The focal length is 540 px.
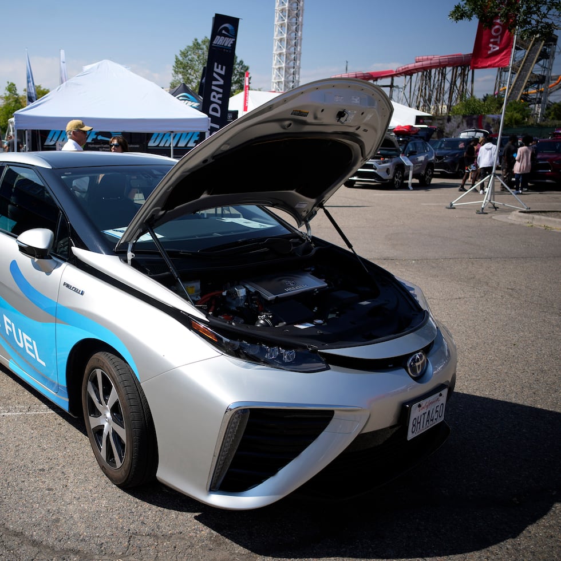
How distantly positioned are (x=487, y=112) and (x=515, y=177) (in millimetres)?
50449

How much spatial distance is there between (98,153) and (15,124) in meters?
8.51

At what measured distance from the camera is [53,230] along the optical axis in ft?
10.0

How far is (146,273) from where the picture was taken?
2.76 metres

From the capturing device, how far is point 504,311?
224 inches

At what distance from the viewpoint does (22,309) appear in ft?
10.3

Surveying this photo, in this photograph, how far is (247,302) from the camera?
2.99m

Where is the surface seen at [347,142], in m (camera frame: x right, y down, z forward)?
(0.41, -0.84, 3.27)

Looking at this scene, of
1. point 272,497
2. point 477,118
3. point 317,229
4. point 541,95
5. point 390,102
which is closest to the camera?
point 272,497

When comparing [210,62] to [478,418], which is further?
[210,62]

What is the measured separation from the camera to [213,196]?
3.11 meters

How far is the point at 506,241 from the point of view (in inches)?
383

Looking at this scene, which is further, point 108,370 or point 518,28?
point 518,28

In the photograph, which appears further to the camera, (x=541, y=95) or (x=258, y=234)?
(x=541, y=95)

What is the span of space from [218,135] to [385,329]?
126 centimetres

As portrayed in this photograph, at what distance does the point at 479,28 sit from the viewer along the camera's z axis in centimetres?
1269

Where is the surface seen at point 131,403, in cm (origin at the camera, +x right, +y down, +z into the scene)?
(-66, 55, 239)

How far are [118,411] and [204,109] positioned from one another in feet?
36.4

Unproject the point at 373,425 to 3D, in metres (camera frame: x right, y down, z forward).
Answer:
(0.40, 0.62, 2.29)

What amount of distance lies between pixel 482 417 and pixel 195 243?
218 centimetres

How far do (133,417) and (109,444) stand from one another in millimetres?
391

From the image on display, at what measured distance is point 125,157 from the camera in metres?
3.84

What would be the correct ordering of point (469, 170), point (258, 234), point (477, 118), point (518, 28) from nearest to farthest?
point (258, 234)
point (518, 28)
point (469, 170)
point (477, 118)
